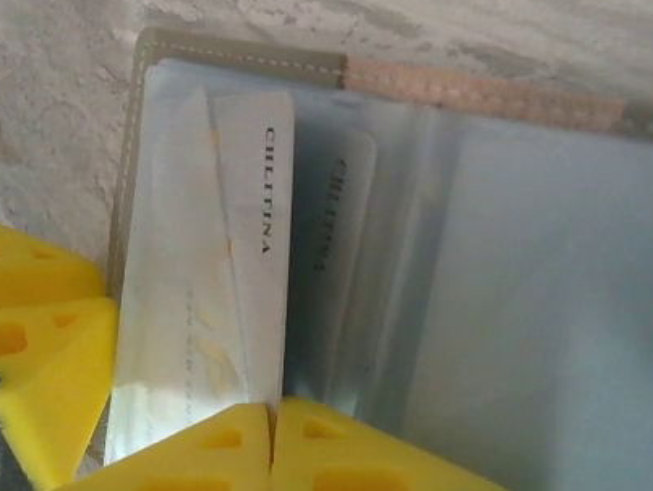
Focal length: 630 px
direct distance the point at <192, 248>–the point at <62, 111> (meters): 0.083
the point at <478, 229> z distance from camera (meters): 0.097
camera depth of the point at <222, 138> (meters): 0.107
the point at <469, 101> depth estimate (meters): 0.098
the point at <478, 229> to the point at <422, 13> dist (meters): 0.036
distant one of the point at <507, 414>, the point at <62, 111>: point at <62, 111>
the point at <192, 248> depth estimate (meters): 0.115
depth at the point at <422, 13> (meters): 0.102
